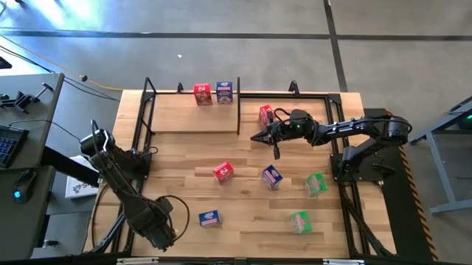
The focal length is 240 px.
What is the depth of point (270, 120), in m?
0.920
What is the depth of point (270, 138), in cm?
88.5
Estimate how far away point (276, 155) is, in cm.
84.7
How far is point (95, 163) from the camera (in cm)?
60.6
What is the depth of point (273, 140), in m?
0.877
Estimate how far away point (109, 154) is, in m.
0.624
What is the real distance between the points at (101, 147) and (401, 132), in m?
0.855
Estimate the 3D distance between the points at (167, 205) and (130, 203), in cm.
19.7
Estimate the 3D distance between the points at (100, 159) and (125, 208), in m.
0.144
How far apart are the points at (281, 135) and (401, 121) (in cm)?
35.4
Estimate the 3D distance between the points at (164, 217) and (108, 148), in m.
0.246
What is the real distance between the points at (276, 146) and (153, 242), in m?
0.520
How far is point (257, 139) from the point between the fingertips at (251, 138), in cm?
2.6
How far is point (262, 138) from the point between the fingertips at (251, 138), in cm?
4.6
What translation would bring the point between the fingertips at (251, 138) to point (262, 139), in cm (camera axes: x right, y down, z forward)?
4.1, 0.2, -2.2
